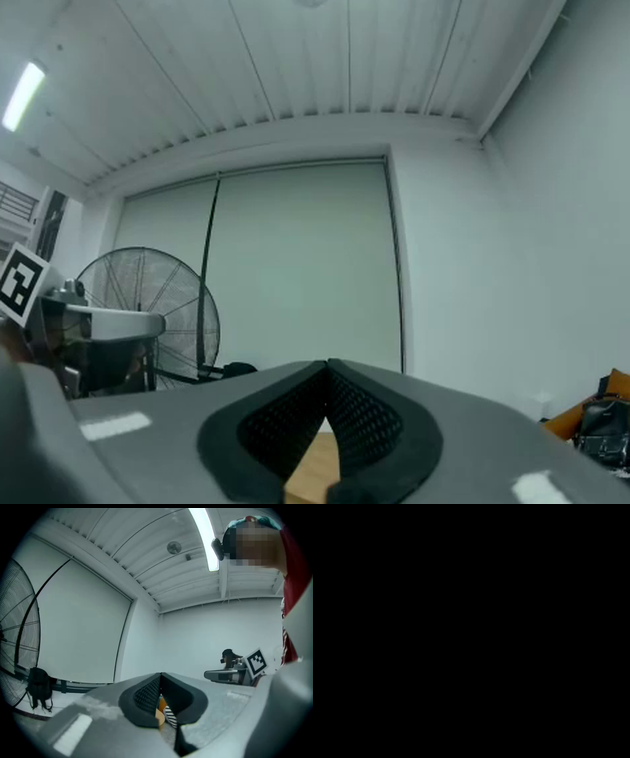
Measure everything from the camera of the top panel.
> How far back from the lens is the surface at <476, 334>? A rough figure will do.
It's roughly 1.1 m from the lens.
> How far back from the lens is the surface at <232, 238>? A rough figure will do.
It's roughly 1.8 m from the lens.
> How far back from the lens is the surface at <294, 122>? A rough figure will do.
It's roughly 1.8 m from the lens.
